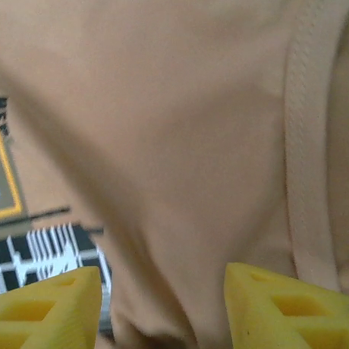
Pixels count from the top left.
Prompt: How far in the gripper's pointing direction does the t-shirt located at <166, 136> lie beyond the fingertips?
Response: 4.3 cm

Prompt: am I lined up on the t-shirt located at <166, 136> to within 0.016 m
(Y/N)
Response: N

